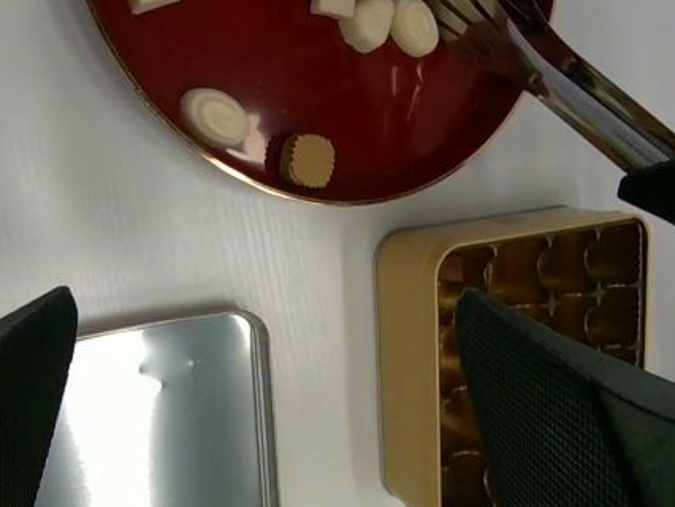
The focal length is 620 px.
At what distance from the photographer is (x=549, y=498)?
107 millimetres

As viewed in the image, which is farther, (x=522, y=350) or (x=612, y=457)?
(x=522, y=350)

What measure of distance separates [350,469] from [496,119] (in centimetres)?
23.8

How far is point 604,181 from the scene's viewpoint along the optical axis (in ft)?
1.595

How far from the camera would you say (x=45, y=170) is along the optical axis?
284 millimetres

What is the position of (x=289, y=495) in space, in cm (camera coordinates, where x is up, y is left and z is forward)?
(-14.7, 3.0, 38.2)

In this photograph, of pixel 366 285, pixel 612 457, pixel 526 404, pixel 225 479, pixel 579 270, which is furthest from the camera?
pixel 579 270

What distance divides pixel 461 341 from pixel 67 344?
0.092 m

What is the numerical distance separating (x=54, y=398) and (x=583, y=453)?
10.4cm

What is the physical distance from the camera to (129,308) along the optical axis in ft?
1.032

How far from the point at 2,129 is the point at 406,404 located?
269 millimetres

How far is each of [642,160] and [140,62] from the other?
253 millimetres

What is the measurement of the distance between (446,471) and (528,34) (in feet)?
0.843

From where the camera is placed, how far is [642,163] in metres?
0.319

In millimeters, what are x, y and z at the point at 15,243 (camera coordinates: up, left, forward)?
(5, 153, 281)

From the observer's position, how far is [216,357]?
0.340 meters

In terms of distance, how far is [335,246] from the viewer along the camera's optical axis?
37.3 cm

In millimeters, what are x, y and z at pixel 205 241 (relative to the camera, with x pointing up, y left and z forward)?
(6, 72, 331)

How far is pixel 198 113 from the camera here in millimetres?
304

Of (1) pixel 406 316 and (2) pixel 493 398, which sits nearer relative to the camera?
(2) pixel 493 398

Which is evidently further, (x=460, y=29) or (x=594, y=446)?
(x=460, y=29)

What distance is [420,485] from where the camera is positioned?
38.2 centimetres

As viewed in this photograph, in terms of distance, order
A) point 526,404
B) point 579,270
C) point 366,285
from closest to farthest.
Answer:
point 526,404
point 366,285
point 579,270
